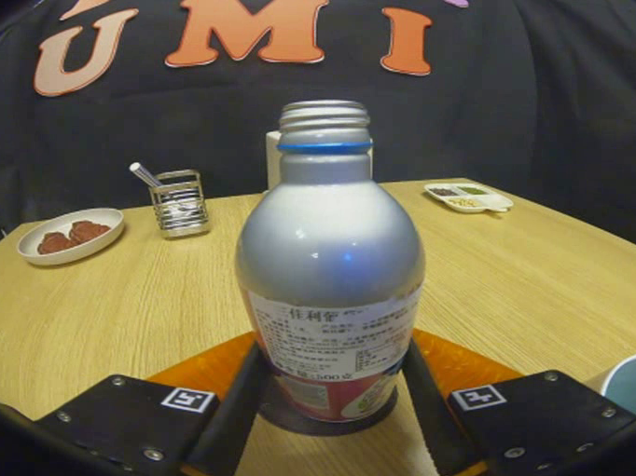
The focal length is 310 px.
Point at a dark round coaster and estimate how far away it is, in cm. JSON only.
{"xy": [286, 422], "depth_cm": 13.0}
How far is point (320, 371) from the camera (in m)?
0.093
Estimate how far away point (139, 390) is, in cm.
6.8
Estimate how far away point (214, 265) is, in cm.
30.3
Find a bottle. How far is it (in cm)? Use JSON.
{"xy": [328, 250], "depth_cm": 7.9}
